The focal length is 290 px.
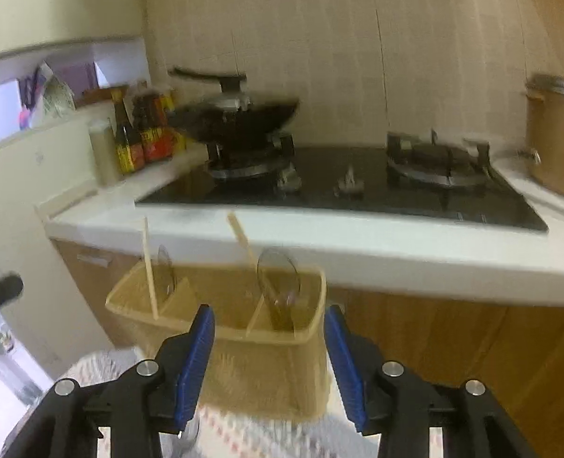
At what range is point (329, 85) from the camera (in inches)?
30.06

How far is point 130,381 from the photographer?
6.4cm

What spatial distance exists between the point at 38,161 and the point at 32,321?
44.0cm

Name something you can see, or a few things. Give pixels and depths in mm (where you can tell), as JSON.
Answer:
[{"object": "clear spoon", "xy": [280, 282]}, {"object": "beige divided utensil caddy", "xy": [268, 362], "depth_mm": 185}, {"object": "wok", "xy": [235, 120], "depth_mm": 503}, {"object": "white worktop", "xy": [366, 249], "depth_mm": 304}, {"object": "wooden chopstick", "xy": [149, 268], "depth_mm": 261}, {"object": "metal spoon", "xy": [181, 446], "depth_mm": 218}]

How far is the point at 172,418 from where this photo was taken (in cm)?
5.8

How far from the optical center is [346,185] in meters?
0.416

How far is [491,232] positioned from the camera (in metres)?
0.299

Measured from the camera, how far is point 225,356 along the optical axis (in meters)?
0.192

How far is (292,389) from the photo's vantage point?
0.201 meters

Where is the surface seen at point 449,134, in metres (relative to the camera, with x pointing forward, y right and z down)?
(0.700, 0.484, -0.278)

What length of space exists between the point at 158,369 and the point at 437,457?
0.860 ft

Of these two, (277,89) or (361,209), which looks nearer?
(361,209)

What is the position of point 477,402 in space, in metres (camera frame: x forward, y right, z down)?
(0.056, 0.056, 0.047)

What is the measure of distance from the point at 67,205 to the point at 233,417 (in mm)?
727

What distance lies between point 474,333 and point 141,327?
0.405 m

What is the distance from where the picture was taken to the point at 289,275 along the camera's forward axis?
0.222m

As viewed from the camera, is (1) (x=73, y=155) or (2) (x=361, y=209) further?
(1) (x=73, y=155)

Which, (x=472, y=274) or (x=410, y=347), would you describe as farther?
(x=410, y=347)
